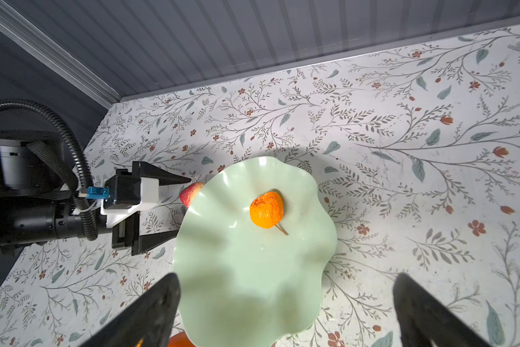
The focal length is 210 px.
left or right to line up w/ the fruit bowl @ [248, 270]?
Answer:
left
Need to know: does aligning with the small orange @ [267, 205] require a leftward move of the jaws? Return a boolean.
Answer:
true
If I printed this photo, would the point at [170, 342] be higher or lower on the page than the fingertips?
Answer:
lower
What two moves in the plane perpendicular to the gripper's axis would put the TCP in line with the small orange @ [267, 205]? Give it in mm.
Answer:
25 mm left; 98 mm down
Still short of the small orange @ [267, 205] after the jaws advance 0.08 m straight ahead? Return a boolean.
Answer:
true
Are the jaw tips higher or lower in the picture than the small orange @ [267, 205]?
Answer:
lower
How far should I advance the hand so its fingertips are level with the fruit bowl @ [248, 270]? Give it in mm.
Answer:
approximately 153 mm
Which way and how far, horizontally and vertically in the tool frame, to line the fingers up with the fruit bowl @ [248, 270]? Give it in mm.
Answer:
55 mm left; 185 mm down
